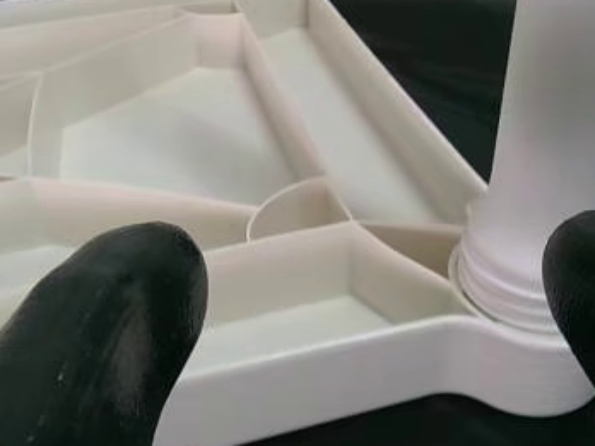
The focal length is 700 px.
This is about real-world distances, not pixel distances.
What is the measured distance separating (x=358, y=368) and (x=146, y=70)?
215 millimetres

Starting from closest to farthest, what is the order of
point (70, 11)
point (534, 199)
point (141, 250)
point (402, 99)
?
point (141, 250) → point (534, 199) → point (402, 99) → point (70, 11)

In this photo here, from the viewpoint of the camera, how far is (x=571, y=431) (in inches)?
7.17

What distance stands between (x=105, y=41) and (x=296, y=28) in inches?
3.83

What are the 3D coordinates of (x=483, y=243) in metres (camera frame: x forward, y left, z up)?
(0.173, -0.046, -0.005)

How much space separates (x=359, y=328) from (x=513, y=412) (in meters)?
0.048

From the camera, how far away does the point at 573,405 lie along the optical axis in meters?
0.180

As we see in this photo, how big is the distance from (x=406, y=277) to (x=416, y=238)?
0.055 feet

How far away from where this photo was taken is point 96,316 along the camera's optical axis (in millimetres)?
72

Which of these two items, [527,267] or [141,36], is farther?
[141,36]

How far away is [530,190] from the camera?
16.0 cm

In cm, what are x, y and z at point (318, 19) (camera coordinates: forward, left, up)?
(34.2, -1.1, 10.1)

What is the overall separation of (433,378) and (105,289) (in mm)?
128

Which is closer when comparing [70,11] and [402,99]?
[402,99]

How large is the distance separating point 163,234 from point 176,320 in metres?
0.012

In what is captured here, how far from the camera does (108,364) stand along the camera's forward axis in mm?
68

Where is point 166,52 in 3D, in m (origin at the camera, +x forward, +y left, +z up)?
(0.345, 0.065, 0.085)

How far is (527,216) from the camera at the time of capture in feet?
0.533

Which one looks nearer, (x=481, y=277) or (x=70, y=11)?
(x=481, y=277)

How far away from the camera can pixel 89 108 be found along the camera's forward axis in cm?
32.5

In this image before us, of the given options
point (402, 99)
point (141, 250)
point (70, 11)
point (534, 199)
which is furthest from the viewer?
point (70, 11)

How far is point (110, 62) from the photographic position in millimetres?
330

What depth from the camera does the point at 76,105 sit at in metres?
0.323
